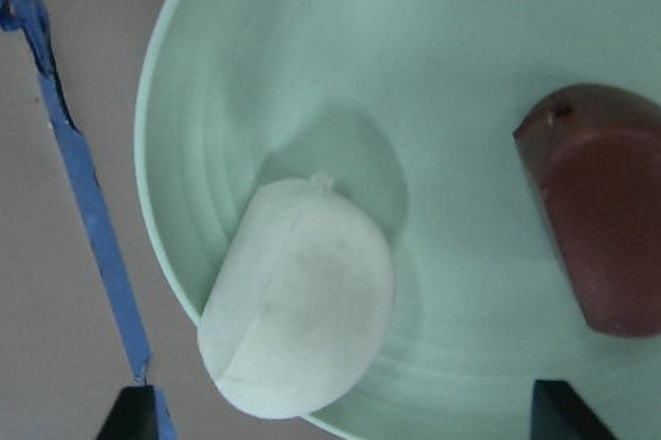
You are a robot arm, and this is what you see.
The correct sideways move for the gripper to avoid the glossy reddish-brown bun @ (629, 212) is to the left.
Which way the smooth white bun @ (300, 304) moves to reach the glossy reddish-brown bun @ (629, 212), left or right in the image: right.
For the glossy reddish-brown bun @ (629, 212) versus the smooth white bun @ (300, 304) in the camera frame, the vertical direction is up.
